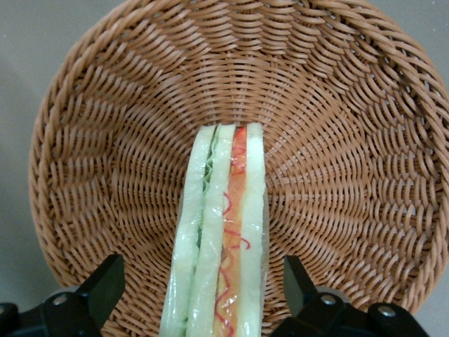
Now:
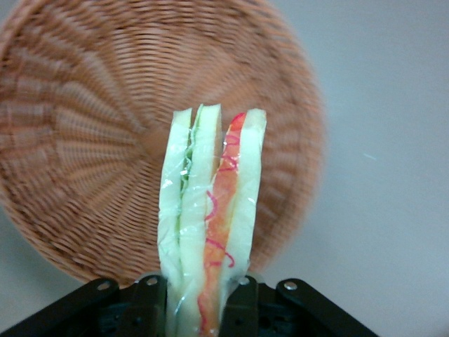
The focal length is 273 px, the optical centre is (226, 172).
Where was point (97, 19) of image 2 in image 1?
[192, 40]
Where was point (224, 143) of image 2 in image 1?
moved
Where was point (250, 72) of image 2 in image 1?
[360, 125]
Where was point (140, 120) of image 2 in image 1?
hidden
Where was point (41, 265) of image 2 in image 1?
hidden
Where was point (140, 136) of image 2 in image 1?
hidden
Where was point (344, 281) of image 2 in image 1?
out of view
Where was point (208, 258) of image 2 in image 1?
moved
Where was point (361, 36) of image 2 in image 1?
out of view
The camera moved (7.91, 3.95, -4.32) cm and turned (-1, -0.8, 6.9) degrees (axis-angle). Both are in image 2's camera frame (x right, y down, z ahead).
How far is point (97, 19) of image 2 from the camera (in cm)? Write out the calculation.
Same point in image 1: (192, 40)
Lens distortion: small
Corrected for the turn = (192, 40) rotated by (1, 0.8, -6.9) degrees = (180, 39)
Shift in x = 180 - 97 = 83 px
Pixels from centre = 180 - 226 = -46 px
Depth = (focal length · move right - pixels from centre · move ahead) / shift = (273 · 7.91 - (-46) · (-4.32)) / 83 = (2159.43 - 198.72) / 83 = 1960.71 / 83 = 23.6 cm
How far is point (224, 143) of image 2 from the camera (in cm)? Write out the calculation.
Same point in image 1: it moved, so can't triangulate
Depth ≈ 12.8 cm
